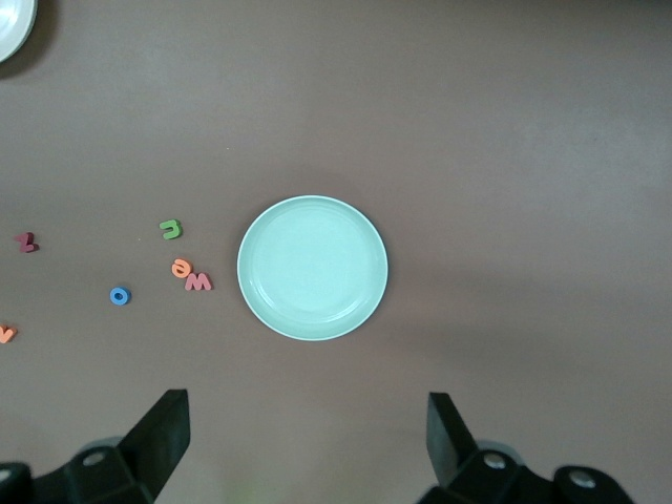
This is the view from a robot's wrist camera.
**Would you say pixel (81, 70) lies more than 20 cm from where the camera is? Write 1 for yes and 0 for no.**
1

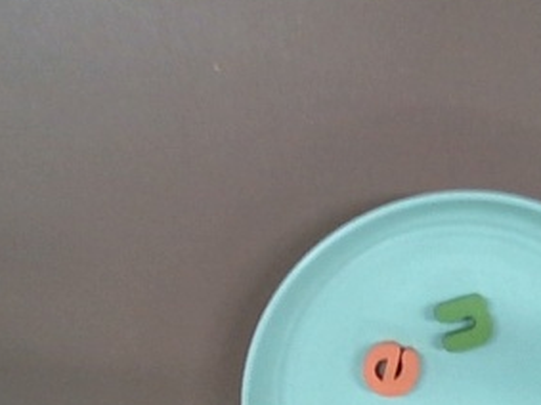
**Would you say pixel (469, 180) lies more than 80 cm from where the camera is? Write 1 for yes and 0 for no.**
0

